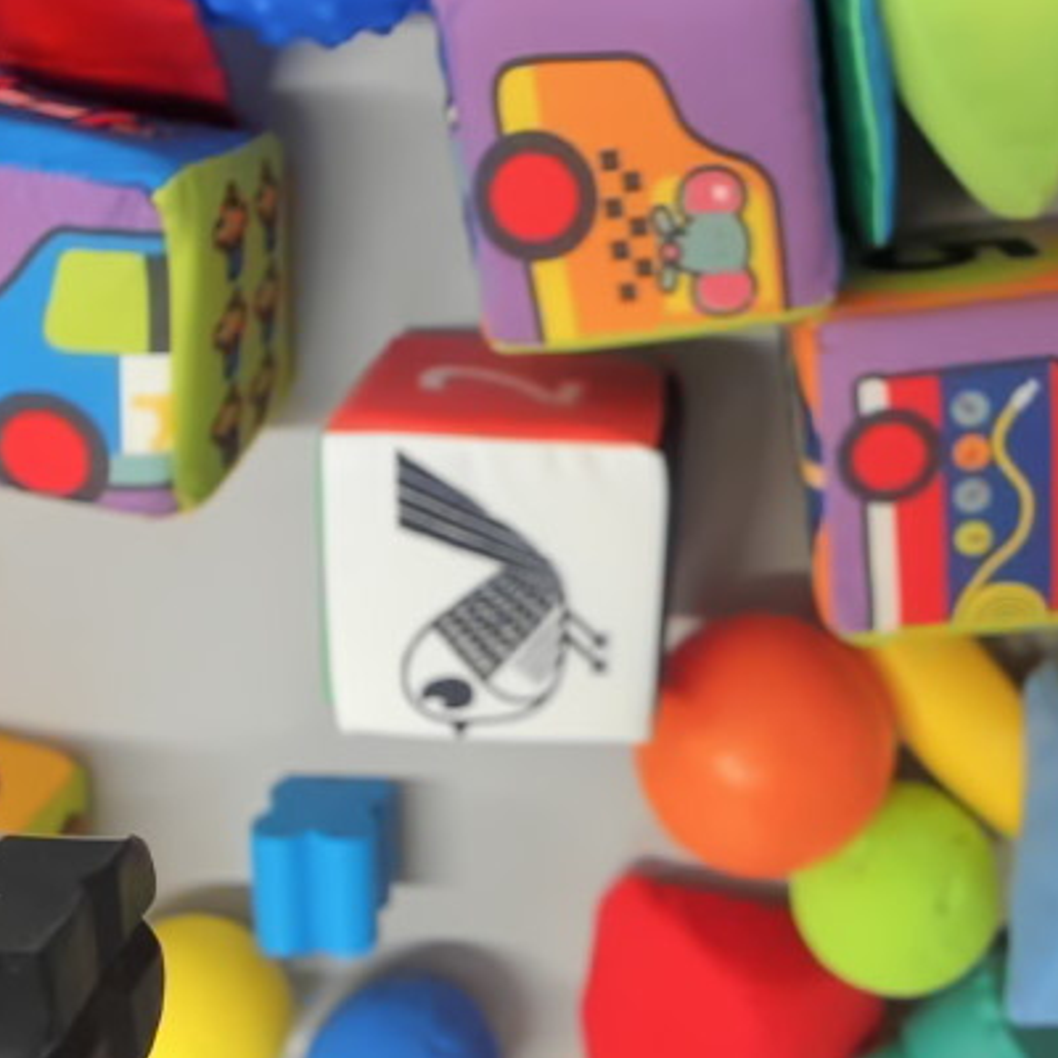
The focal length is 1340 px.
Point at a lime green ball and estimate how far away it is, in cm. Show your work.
Position in the image: (897, 890)
Edges: (828, 970), (983, 830)
Size in the image = √((983 − 828)² + (970 − 830)²) = 209 px
True size ≈ 6.0 cm
Distance from the camera = focal length × true size / size in the image = 1340 × 6.0 / 209 = 38.5 cm
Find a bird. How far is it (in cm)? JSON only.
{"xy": [495, 551], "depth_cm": 30.8}
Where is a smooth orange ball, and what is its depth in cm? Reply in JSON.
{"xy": [765, 744], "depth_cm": 34.4}
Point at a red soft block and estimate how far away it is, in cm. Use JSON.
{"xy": [712, 1014], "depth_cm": 39.4}
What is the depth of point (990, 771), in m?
0.378
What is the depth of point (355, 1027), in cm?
41.2
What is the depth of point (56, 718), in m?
0.410
